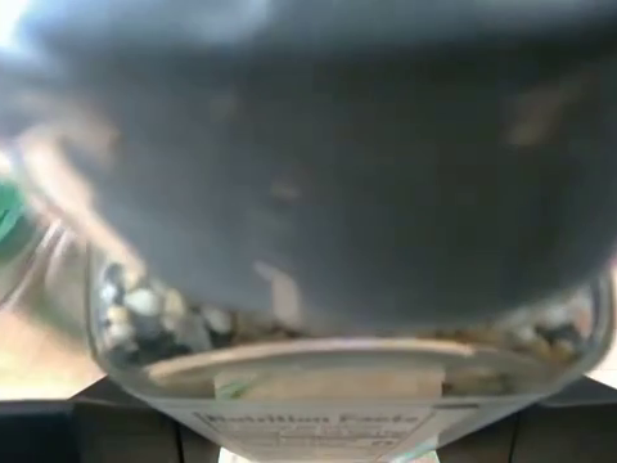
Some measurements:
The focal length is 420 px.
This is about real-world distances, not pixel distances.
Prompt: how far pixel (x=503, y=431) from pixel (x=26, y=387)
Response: 256 mm

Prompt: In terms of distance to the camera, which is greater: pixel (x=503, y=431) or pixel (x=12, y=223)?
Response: Pixel (x=12, y=223)

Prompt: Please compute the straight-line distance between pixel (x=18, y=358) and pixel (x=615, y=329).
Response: 344 mm

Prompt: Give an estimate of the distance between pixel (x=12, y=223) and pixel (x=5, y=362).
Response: 126 mm

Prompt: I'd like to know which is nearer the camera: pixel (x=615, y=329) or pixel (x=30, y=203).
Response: Pixel (x=30, y=203)

